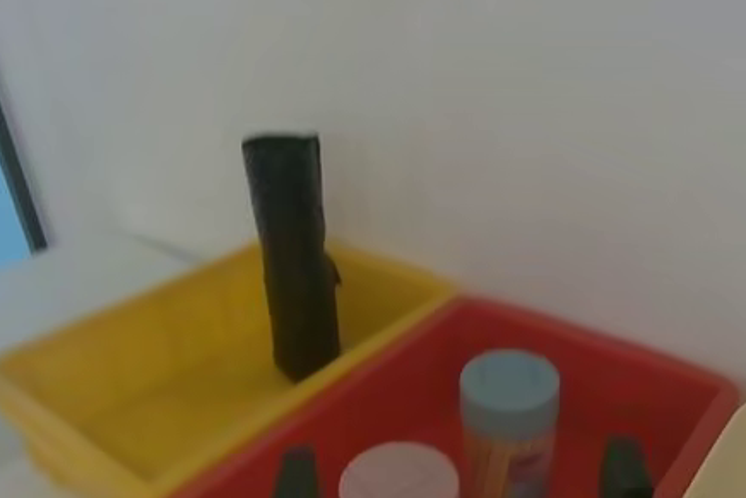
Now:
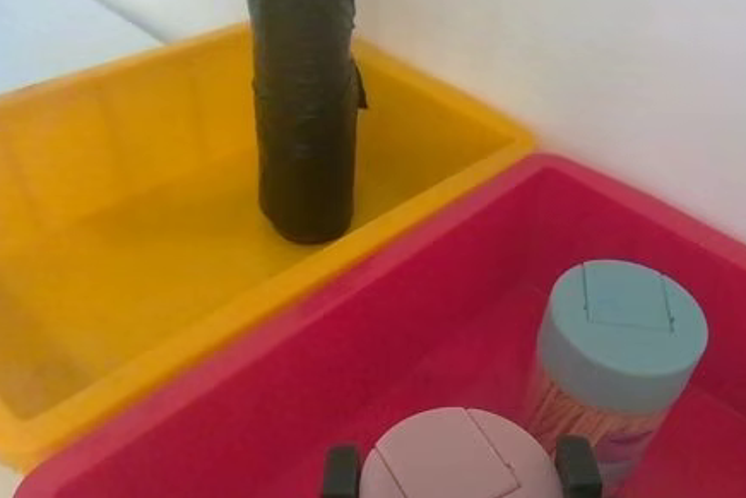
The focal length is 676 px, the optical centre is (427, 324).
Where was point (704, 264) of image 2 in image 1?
[572, 348]
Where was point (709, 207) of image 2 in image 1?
[575, 313]
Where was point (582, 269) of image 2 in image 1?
[479, 356]
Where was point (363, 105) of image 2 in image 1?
[338, 281]
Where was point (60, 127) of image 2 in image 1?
[135, 325]
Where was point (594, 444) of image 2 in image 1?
[505, 466]
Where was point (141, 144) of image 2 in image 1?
[187, 331]
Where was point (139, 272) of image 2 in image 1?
[192, 418]
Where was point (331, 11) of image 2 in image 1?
[308, 227]
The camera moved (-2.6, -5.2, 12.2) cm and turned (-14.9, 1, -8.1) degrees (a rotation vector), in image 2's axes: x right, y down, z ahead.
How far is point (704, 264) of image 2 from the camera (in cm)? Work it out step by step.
Same point in image 1: (572, 348)
Lens distortion: small
Without the rotation = (572, 348) rotated by (14.9, -1, 8.1) degrees = (570, 190)
Parallax in x = 570 - 704 = -134 px
Pixels from centre = 570 - 427 = 143 px
Depth = (focal length × move right - pixels from centre × move ahead) / parallax = (676 × (-2.6) - 143 × 12.2) / (-134) = (-1757.6 - 1744.6) / (-134) = -3502.2 / (-134) = 26.1 cm
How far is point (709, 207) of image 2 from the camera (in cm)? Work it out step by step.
Same point in image 1: (575, 313)
Lens distortion: small
Without the rotation = (575, 313) rotated by (14.9, -1, 8.1) degrees = (580, 155)
Parallax in x = 580 - 709 = -129 px
Pixels from centre = 580 - 427 = 153 px
Depth = (focal length × move right - pixels from centre × move ahead) / parallax = (676 × (-2.6) - 153 × 12.2) / (-129) = (-1757.6 - 1866.6) / (-129) = -3624.2 / (-129) = 28.1 cm
